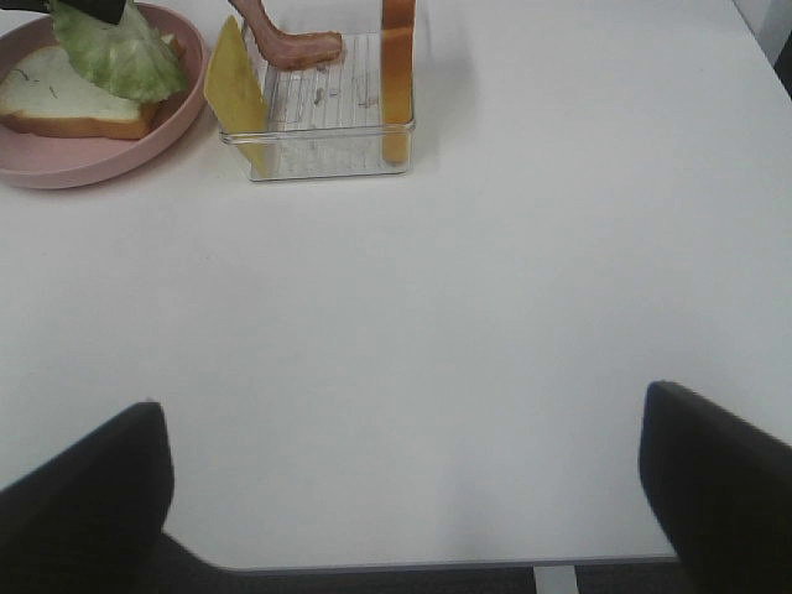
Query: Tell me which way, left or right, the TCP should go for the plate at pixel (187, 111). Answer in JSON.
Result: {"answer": "left"}
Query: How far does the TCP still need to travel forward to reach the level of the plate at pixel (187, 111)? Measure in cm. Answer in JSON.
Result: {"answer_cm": 38.0}
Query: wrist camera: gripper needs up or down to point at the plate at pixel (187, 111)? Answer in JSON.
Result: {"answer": "up"}
